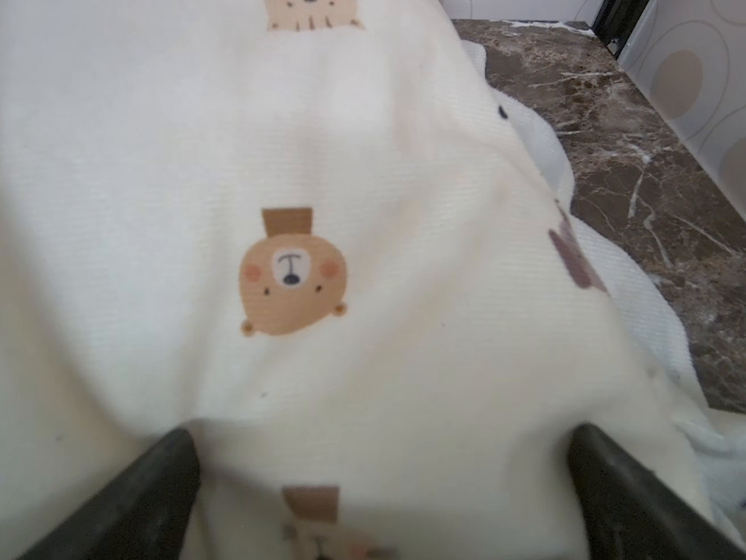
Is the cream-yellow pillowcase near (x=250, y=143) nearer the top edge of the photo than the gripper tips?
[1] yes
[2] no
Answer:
1
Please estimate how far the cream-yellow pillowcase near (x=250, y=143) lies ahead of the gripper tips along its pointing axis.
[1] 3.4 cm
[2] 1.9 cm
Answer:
1
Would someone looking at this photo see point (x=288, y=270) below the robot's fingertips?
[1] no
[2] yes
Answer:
1
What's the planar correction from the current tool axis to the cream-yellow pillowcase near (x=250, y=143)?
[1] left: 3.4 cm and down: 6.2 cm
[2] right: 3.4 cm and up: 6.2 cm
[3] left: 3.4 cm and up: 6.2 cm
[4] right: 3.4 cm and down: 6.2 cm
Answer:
3
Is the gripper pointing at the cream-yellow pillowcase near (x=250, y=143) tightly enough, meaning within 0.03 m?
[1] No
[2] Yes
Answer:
1
